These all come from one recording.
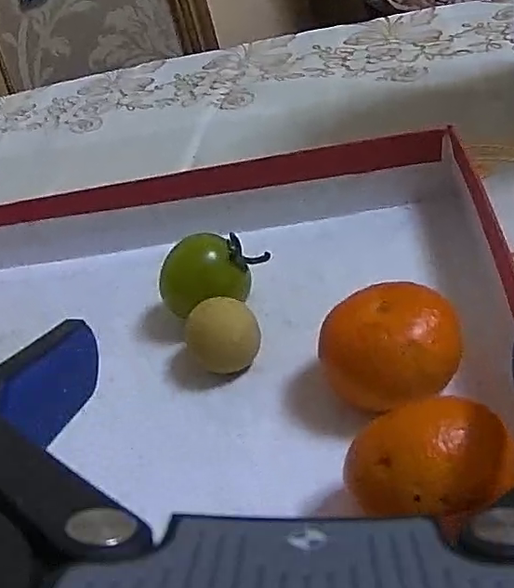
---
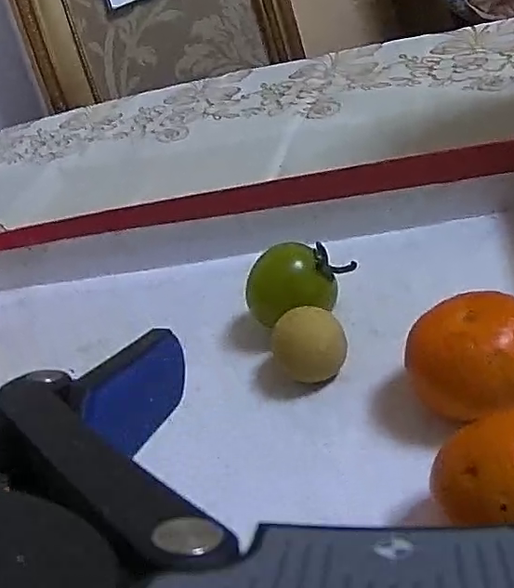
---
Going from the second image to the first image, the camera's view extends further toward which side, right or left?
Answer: right
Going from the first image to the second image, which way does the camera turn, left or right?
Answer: left
